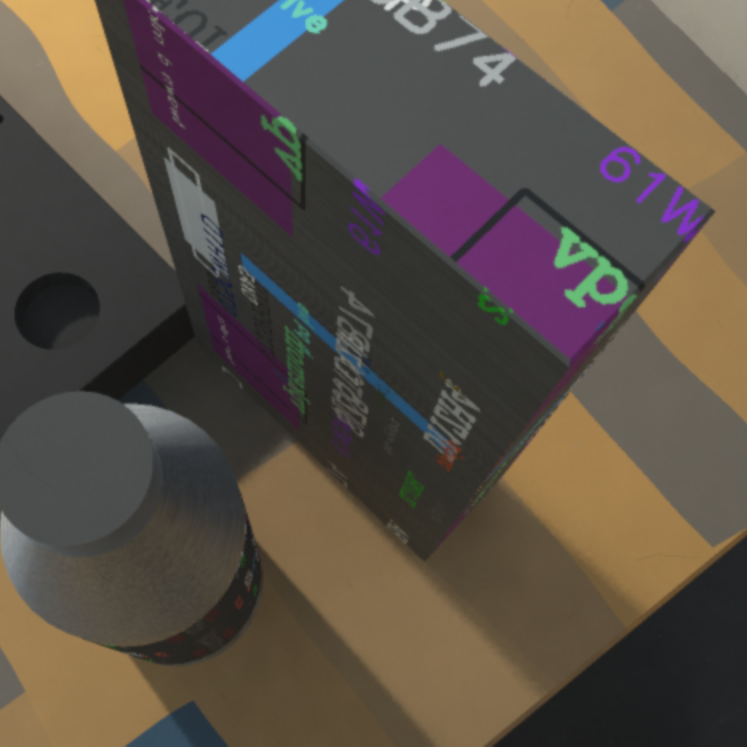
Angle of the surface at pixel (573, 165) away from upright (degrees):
90
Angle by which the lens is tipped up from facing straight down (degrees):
20
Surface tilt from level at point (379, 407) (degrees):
90
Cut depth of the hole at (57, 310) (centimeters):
1.0
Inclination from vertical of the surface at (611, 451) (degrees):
90
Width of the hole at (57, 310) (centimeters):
3.0
